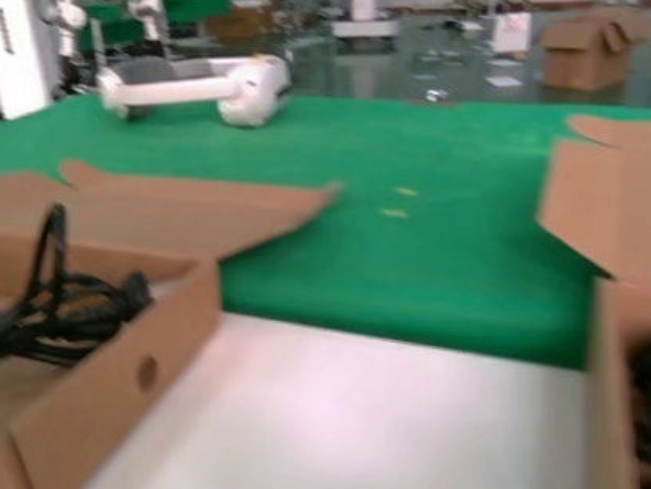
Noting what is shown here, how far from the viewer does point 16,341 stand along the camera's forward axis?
33.4cm

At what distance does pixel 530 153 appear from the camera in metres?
0.662

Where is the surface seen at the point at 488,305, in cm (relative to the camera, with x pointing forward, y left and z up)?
(38.8, -10.0, -3.9)

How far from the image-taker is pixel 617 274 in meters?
0.347

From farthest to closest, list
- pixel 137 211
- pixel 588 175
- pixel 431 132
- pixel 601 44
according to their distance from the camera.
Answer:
pixel 601 44 > pixel 431 132 > pixel 137 211 > pixel 588 175

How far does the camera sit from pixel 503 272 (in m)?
0.428

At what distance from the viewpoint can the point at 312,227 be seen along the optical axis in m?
0.510

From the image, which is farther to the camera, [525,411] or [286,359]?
[286,359]

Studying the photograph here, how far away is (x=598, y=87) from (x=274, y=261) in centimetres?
383.6

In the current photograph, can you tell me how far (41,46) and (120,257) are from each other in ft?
7.698

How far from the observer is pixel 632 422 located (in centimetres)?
28.7

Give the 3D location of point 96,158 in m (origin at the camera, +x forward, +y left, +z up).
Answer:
(0.707, 0.265, 0.100)

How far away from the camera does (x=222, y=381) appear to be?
0.343 m

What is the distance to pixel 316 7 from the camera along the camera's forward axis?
7104 millimetres

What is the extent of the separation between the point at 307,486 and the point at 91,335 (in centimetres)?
16.0

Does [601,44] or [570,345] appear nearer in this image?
[570,345]

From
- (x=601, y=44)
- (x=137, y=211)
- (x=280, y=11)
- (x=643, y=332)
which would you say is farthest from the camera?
(x=280, y=11)

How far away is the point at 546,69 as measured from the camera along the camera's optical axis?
3.916 meters

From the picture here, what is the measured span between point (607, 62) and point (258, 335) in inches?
155.23

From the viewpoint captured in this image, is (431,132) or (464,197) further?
(431,132)

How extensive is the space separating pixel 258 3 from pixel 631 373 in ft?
22.192

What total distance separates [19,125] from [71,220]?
434 mm

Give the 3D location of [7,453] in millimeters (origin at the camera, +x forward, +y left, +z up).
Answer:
(222, 123, -80)
